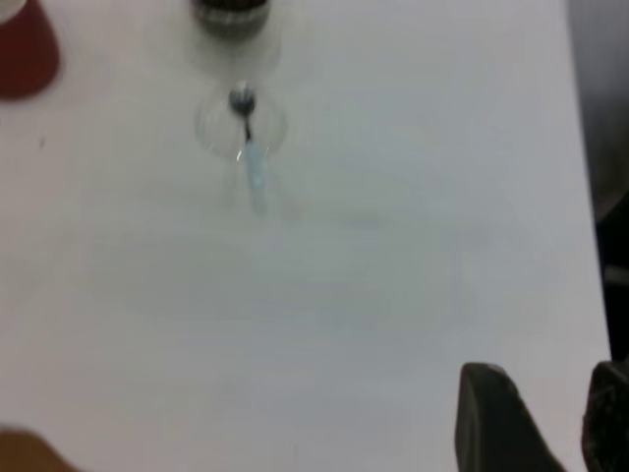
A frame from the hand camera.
Need depth of point (280, 382) from the camera. No need to be exact. Tell me briefly. Judging by eye, point (280, 382) is 46 cm from the camera.
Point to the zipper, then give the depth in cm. I'd need a view that shows the zipper, and this one doesn't.
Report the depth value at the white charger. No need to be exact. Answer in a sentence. This image doesn't seem to have a white charger in it.
What is the direct line distance between point (45, 117) and point (181, 238)? No need to be exact. Tell me briefly. The estimated distance from point (181, 238) to point (45, 117) is 18 cm.
Locate a blue spoon and estimate the distance from the camera (cm). (251, 152), 55 cm
